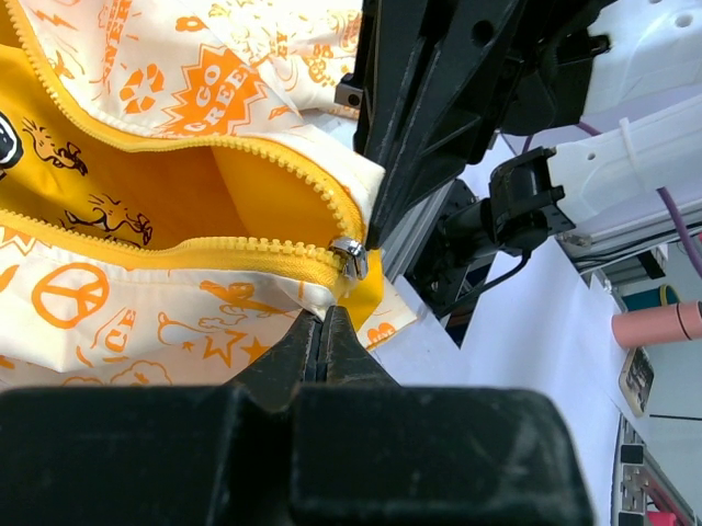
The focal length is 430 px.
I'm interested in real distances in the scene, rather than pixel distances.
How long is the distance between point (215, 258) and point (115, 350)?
0.073m

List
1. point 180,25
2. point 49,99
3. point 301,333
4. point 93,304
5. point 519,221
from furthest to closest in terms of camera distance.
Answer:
point 519,221
point 49,99
point 180,25
point 93,304
point 301,333

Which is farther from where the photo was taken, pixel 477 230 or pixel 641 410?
pixel 641 410

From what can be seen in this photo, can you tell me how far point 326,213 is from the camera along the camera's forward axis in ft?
0.452

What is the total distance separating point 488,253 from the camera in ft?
1.608

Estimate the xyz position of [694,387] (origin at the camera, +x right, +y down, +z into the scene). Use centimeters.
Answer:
(162.3, 55.3, 196.3)

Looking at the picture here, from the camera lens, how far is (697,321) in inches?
27.74

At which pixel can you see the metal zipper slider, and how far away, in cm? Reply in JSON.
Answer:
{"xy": [351, 258], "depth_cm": 13.5}

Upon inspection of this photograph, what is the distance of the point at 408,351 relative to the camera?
0.428m

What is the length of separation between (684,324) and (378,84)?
81.4 centimetres

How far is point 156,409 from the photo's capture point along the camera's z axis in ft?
0.112

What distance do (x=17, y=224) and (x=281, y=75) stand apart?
0.264m

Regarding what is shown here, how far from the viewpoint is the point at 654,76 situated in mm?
266

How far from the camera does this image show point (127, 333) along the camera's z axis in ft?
0.555

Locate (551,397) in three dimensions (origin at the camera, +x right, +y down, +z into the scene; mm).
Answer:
(287, 179, 589)

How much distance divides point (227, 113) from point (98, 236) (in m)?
0.108

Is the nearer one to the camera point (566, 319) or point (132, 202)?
point (132, 202)

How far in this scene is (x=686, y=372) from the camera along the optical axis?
1.994 m
